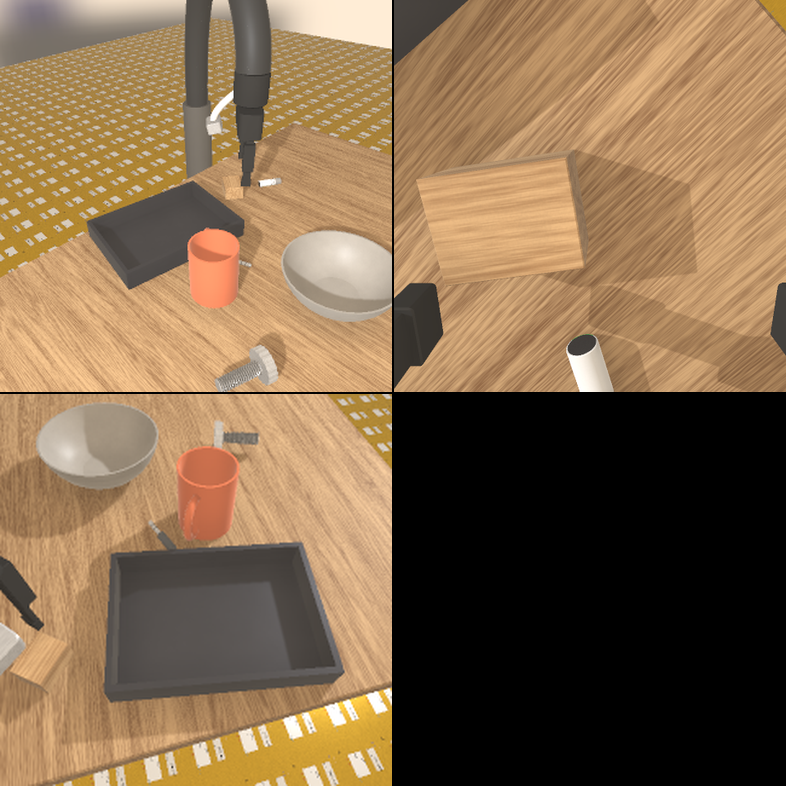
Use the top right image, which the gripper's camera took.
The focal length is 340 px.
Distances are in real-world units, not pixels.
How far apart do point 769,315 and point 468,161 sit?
144mm

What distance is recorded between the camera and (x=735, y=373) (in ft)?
0.505

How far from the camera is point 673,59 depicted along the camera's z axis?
12.5 centimetres

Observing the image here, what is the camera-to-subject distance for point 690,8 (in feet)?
0.396

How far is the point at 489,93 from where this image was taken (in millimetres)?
130

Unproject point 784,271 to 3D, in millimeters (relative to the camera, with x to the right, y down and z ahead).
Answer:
(83, 32, 142)

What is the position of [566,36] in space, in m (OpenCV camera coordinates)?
(-0.009, -0.059, 0.124)

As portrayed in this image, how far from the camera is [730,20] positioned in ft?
0.397

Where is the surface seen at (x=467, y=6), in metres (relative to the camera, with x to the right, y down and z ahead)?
(-0.045, -0.069, 0.123)

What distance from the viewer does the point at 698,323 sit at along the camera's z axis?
0.489 feet

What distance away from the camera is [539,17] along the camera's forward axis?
0.405ft

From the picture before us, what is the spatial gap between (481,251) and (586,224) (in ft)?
0.146

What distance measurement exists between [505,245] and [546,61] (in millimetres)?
69

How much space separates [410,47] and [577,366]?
0.461 feet

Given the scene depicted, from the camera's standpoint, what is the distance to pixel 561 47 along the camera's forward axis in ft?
0.411

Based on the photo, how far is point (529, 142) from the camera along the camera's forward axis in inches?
5.26

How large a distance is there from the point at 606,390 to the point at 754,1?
0.163m
